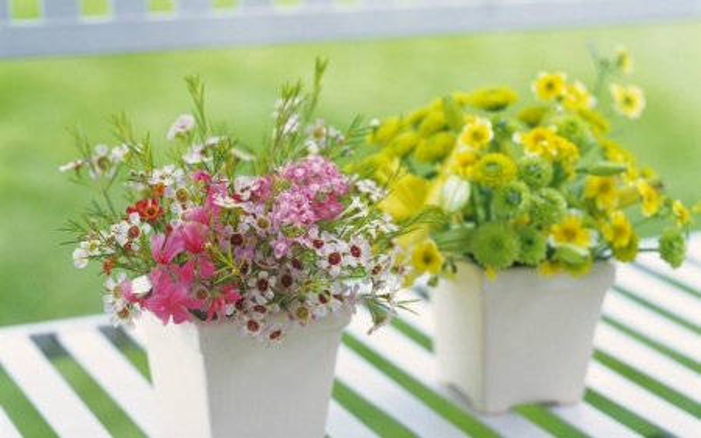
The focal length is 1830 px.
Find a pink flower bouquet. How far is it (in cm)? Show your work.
Position in the image: (239, 225)
Opposite edges: (70, 222), (422, 219)
Apparent span = √((422 − 70)² + (222 − 219)²) = 352 px
Physical span ≈ 22.2 cm
Distance = focal length × physical span / apparent span = 1830 × 22.2 / 352 = 115.4 cm
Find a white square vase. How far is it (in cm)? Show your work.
Position in the image: (242, 379)
Opposite edges: (151, 377), (332, 379)
Apparent span = √((332 − 151)² + (379 − 377)²) = 181 px
Physical span ≈ 11.7 cm
Distance = focal length × physical span / apparent span = 1830 × 11.7 / 181 = 118.3 cm
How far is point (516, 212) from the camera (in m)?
1.251
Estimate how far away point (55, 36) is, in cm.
164.8
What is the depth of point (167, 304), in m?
1.125
